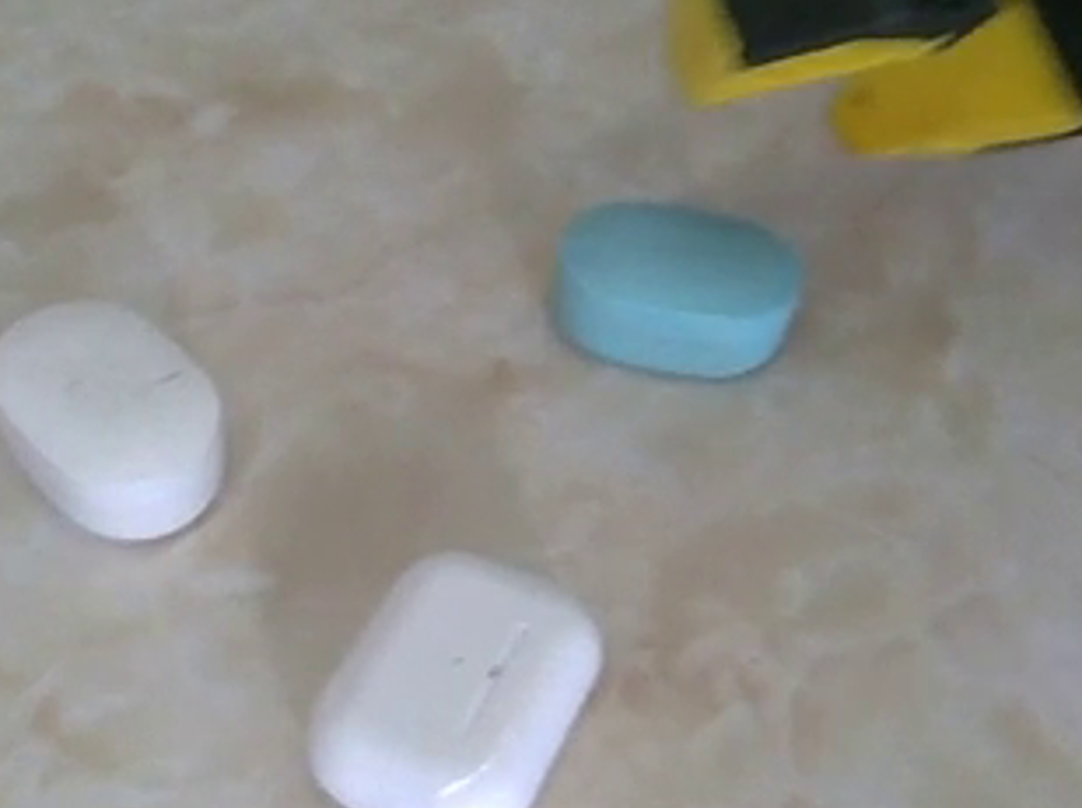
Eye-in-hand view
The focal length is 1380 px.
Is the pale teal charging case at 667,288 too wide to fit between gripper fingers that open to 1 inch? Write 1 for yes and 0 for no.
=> 1
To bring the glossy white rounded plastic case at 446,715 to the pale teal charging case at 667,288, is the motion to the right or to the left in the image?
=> right
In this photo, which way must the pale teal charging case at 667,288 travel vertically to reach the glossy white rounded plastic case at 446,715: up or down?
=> down
